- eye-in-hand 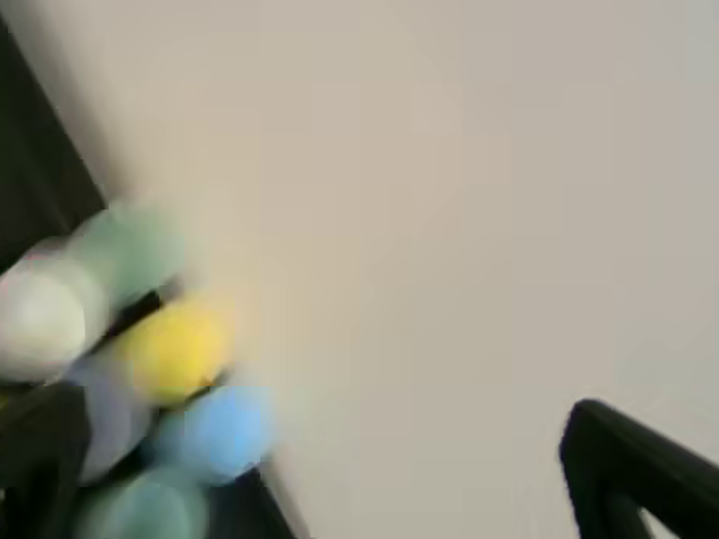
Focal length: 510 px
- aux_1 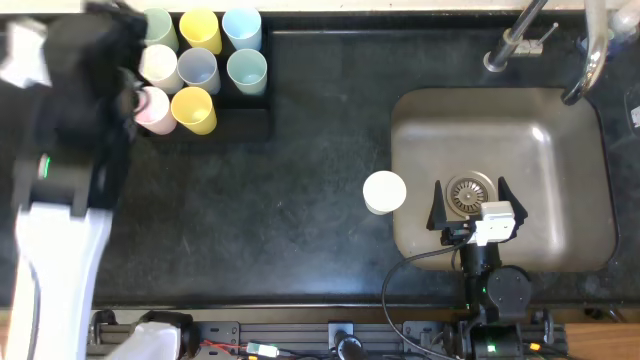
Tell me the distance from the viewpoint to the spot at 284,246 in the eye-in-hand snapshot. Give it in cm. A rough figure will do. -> 41cm
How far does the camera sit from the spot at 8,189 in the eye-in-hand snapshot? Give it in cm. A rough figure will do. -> 41cm
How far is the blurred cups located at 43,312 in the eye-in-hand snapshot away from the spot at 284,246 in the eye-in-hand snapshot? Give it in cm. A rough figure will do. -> 18cm
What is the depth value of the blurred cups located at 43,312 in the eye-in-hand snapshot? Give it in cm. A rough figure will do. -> 33cm
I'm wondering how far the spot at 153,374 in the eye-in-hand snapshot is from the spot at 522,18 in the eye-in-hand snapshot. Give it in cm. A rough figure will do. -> 38cm
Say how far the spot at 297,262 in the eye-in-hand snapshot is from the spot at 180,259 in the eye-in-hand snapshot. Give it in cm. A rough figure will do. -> 12cm
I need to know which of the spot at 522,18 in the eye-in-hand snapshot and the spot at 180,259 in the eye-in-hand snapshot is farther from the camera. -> the spot at 180,259 in the eye-in-hand snapshot
